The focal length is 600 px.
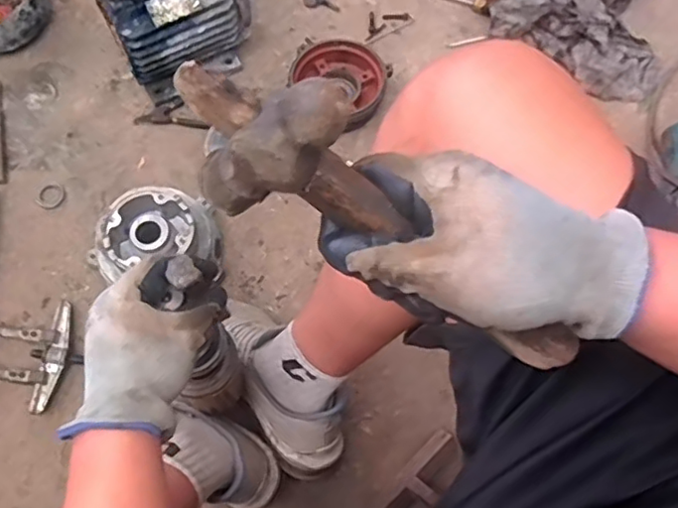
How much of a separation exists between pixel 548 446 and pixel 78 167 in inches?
33.52

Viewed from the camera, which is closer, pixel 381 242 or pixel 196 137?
pixel 381 242

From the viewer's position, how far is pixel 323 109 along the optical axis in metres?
0.25

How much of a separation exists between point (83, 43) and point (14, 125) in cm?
21.5

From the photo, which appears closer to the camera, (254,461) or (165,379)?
(165,379)

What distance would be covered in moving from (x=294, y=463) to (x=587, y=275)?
54.4cm

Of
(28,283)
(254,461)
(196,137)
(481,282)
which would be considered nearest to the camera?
(481,282)

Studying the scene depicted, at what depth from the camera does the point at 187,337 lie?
442 mm

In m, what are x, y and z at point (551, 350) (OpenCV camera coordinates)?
(0.125, 0.058, 0.368)

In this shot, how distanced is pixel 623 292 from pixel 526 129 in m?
0.18

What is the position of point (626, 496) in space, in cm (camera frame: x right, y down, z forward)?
(18.8, 16.0, 41.0)

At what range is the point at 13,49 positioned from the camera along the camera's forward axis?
1.04 metres

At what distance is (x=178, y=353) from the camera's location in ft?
1.39

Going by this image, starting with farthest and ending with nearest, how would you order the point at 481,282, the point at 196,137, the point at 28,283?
the point at 196,137, the point at 28,283, the point at 481,282

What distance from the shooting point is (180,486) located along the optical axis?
0.62 m

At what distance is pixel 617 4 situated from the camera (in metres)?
1.18

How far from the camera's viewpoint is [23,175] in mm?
965

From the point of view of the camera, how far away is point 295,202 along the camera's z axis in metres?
0.98

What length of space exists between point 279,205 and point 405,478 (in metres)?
0.46

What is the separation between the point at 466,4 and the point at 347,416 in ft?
2.63

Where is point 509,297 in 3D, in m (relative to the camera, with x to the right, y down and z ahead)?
(0.080, 0.021, 0.290)

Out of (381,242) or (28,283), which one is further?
(28,283)

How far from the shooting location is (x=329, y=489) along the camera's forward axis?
2.649 feet
